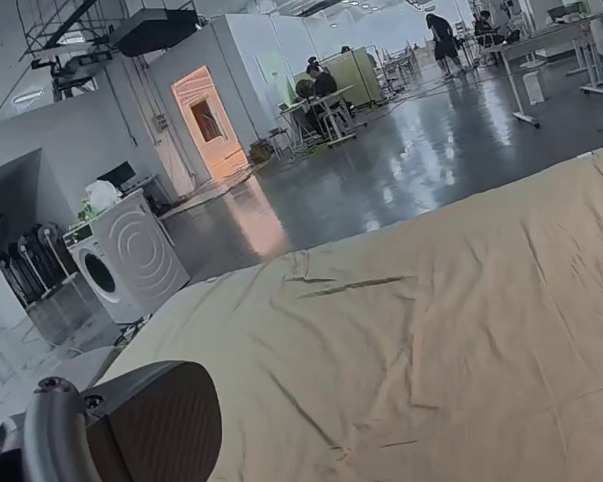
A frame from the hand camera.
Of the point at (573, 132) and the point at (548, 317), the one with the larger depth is the point at (573, 132).
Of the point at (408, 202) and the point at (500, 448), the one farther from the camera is the point at (408, 202).
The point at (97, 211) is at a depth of 2.71 m.
